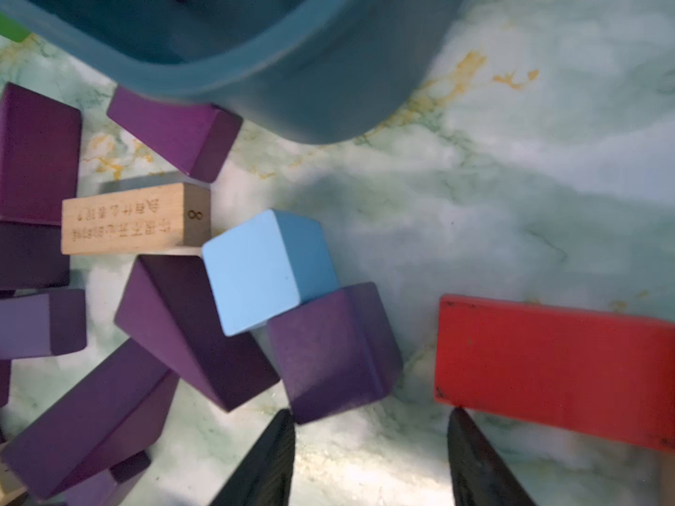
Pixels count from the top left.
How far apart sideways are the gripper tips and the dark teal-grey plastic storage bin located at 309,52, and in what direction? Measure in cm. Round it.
Left by 1 cm.
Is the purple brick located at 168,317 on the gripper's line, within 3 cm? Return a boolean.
False
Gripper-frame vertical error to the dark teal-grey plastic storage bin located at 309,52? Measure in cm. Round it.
Up by 9 cm.
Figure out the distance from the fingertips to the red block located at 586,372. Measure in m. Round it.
0.06 m.
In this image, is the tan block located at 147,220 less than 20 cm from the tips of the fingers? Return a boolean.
True
